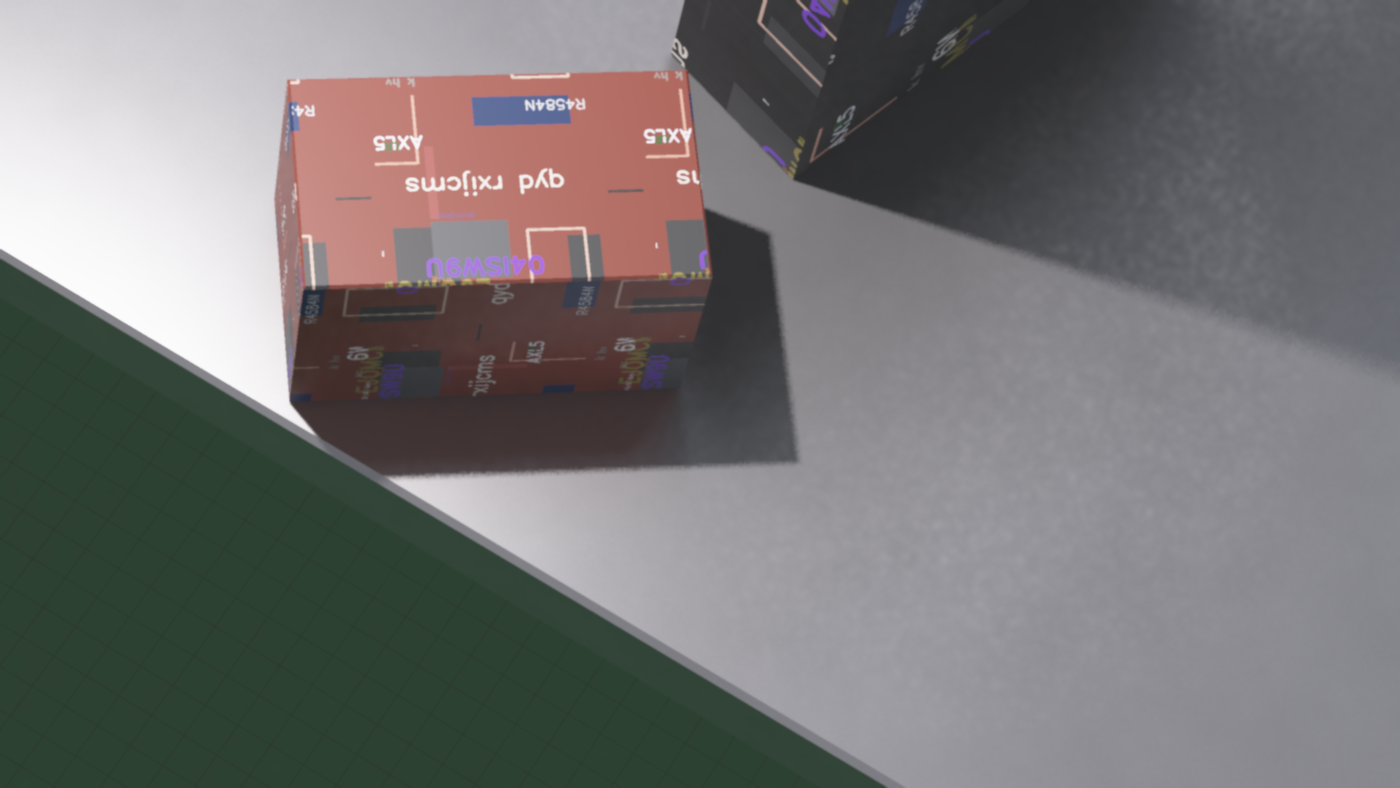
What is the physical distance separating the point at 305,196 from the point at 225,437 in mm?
1050

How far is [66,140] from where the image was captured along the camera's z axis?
1.391m

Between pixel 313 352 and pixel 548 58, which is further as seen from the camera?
pixel 548 58

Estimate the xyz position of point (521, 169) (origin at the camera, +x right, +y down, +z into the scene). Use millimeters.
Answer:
(-50, -63, 1324)

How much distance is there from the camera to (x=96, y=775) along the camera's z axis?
2.262m

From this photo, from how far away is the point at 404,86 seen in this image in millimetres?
1331

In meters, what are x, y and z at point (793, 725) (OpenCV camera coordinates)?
(0.027, 0.094, 1.339)

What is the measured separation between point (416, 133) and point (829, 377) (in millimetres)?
151

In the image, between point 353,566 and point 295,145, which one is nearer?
point 295,145

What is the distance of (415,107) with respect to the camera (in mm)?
1328

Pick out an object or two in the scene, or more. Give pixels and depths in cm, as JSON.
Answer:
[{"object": "box", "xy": [489, 234], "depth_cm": 131.4}]

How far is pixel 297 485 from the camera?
7.691 ft

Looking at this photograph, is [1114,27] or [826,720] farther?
[1114,27]

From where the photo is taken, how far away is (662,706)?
91.24 inches

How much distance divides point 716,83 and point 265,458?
0.964 meters

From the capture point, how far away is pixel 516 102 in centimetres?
133.4

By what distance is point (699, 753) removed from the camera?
230.9cm

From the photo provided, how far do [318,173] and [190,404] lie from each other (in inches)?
4.07
